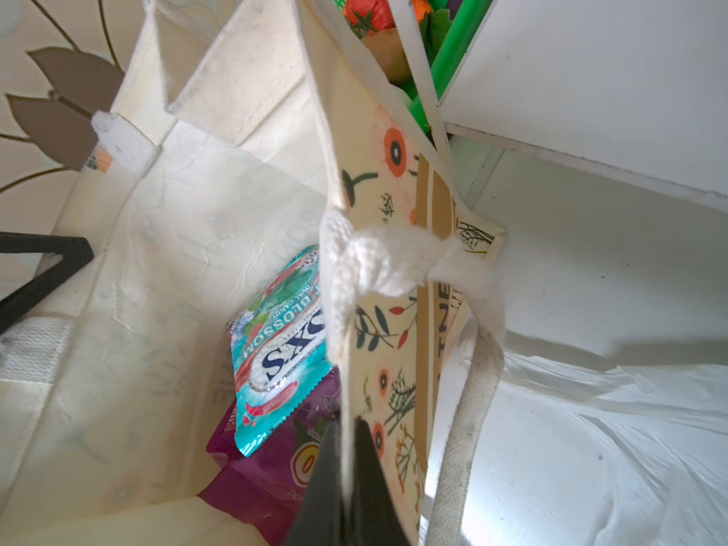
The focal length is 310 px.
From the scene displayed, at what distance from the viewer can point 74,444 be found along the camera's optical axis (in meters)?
0.19

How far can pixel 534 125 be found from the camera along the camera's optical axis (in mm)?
181

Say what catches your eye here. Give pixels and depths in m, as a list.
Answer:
- purple packet (272,467): 0.212 m

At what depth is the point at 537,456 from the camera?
28.4cm

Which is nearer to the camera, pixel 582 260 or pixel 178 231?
pixel 178 231

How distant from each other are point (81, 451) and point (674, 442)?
431mm

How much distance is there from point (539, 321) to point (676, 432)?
4.55 inches

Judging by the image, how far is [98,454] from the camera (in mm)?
200

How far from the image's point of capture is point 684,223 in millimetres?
278

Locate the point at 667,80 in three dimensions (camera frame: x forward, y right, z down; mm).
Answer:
(160, 151, -91)

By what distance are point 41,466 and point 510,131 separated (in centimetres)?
34.7

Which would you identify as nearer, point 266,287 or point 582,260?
point 266,287

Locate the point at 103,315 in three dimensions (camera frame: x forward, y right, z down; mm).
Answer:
(205, -184, 28)

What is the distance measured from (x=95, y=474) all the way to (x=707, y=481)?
0.43 metres

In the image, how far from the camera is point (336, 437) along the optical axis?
8.6cm

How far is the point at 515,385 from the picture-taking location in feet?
0.99

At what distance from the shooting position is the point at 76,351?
193mm

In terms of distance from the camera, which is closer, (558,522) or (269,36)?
(269,36)
